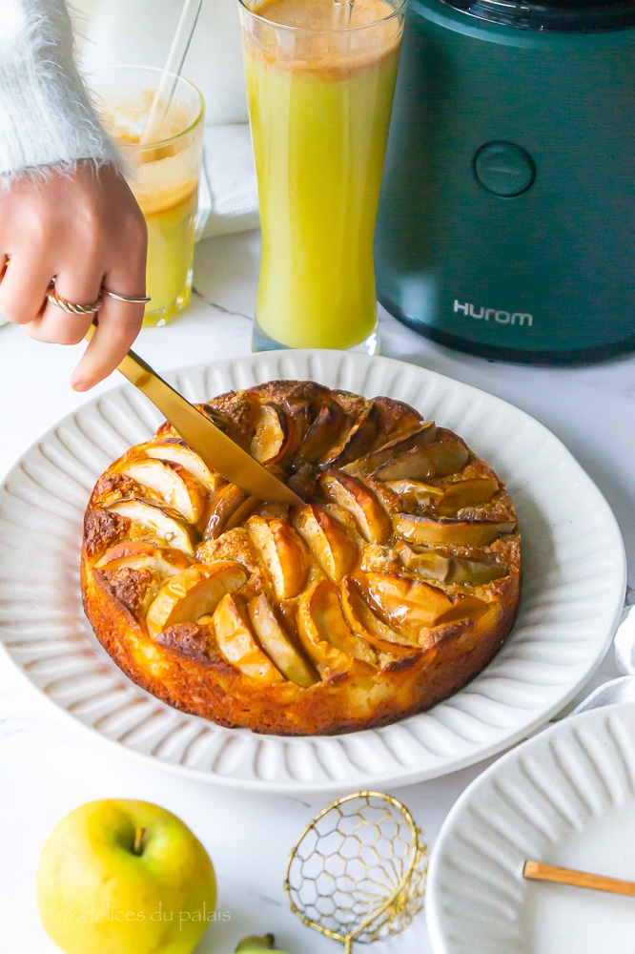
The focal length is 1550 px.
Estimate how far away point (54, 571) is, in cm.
74.5
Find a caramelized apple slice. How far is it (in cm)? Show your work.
Position in the image: (417, 603)
Edge pixels: (362, 589), (481, 614)
Span in the image = √((481 - 362)² + (614 - 589)²) = 122 px
True span ≈ 5.5 cm
Distance from the camera = focal length · true span / span in the image = 1550 · 5.5 / 122 = 69.9 cm
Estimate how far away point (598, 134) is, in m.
0.78
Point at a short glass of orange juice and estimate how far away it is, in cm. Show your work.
Position in the image: (158, 175)
Edge pixels: (141, 68), (179, 310)
Span in the image = √((179 - 141)² + (310 - 68)²) = 245 px
True span ≈ 14.3 cm
Distance from the camera = focal length · true span / span in the image = 1550 · 14.3 / 245 = 90.5 cm
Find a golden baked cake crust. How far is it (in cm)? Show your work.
Position in the image: (306, 568)
Edge pixels: (81, 575), (520, 552)
Span in the image = √((520 - 81)² + (575 - 552)²) = 440 px
True span ≈ 20.3 cm
Distance from the camera = focal length · true span / span in the image = 1550 · 20.3 / 440 = 71.5 cm
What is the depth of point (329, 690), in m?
0.66
